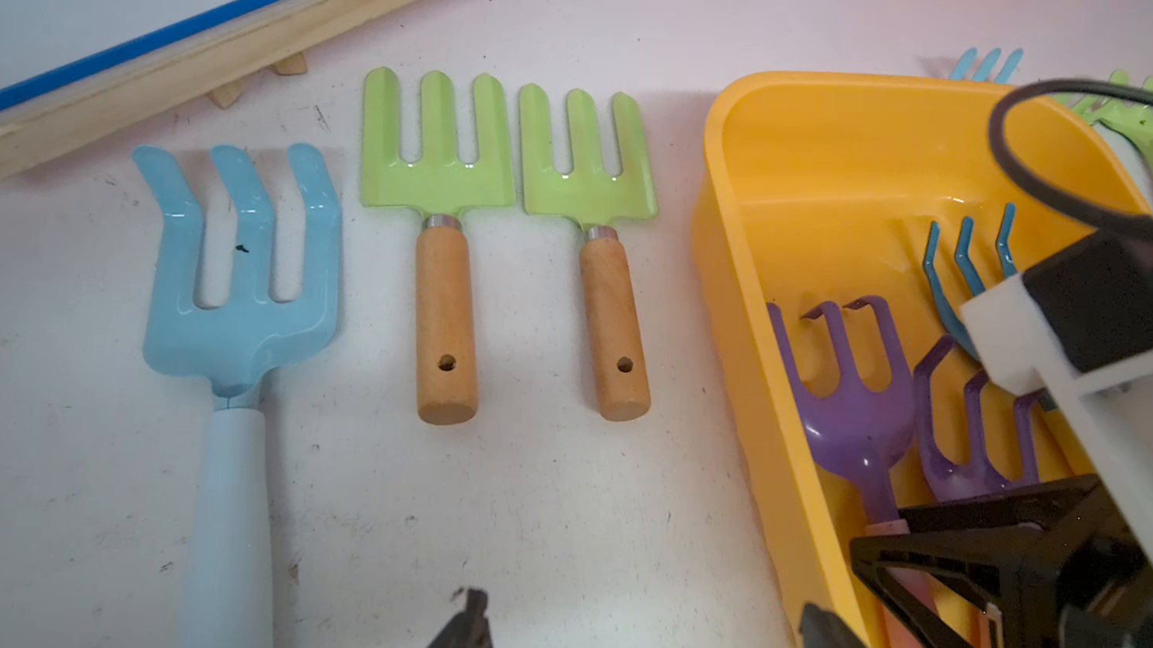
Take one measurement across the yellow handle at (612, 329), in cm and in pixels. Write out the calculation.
True size ≈ 8.1 cm
Endpoints: (597, 236), (628, 420)
Apparent size = √((628 - 597)² + (420 - 236)²) = 187 px
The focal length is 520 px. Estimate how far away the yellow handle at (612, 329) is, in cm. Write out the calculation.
Distance = focal length · true size / apparent size = 520 · 8.1 / 187 = 22.5 cm
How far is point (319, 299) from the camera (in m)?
0.216
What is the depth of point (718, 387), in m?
0.250
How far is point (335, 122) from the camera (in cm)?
25.6
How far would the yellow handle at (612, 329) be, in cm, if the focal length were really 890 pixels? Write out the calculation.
Distance = focal length · true size / apparent size = 890 · 8.1 / 187 = 38.6 cm
